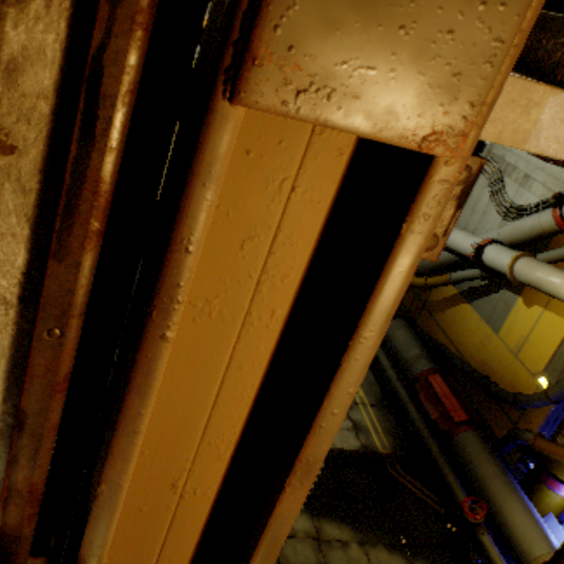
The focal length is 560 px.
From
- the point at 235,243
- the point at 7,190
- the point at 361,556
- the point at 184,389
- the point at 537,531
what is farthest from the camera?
the point at 537,531

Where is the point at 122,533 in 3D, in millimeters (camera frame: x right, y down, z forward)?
(-462, 693, 1681)

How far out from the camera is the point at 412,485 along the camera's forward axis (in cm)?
1118

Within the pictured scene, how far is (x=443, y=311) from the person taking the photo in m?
14.6

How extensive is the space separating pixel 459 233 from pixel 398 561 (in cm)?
632

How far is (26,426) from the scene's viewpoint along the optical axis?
1.19 m

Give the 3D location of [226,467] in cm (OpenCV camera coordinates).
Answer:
(-16, 49, 162)

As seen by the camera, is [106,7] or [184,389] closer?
[106,7]

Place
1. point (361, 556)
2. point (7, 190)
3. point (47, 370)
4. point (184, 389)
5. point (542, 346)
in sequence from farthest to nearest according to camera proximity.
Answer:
point (542, 346) → point (361, 556) → point (184, 389) → point (47, 370) → point (7, 190)

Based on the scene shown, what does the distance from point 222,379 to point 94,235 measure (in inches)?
23.3

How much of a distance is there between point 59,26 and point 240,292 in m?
0.70

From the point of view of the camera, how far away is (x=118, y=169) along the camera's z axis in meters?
0.94

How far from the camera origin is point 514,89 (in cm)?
192

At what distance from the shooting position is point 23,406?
3.80 ft

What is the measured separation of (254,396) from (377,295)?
1.61 ft

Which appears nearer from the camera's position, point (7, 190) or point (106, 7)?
point (106, 7)

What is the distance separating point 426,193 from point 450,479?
11.1 meters

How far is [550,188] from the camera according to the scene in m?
11.8

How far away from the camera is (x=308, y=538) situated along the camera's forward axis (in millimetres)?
9414

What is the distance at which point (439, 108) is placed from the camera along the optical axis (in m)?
0.95

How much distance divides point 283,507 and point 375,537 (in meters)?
9.21

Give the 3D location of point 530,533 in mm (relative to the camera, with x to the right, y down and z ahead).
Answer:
(3847, 3840, 10214)

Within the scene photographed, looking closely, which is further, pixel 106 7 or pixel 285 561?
pixel 285 561
